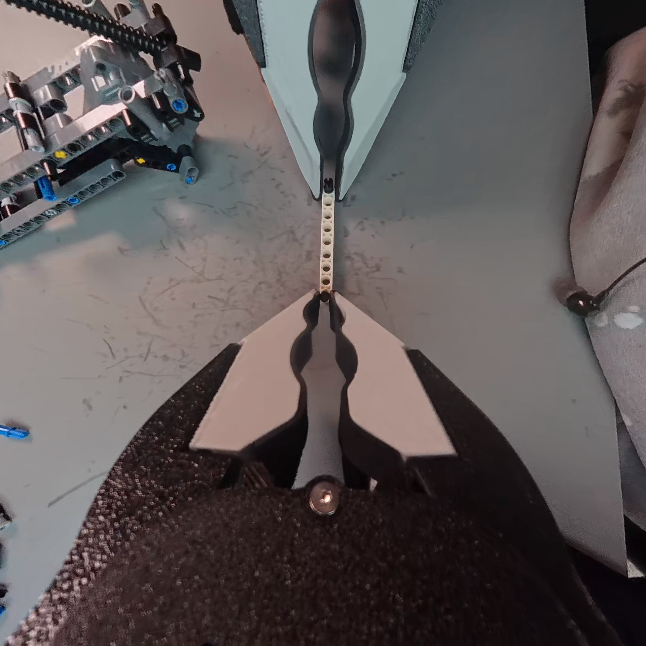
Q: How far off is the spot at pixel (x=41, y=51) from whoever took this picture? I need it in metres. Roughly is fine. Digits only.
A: 0.18
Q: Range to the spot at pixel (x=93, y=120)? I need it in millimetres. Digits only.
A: 126
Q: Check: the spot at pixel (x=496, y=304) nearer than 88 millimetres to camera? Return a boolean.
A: False
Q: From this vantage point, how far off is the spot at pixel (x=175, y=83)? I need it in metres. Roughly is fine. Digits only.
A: 0.12
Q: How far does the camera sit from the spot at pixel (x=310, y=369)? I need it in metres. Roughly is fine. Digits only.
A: 0.16
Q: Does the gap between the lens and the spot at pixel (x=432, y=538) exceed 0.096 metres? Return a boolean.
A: False
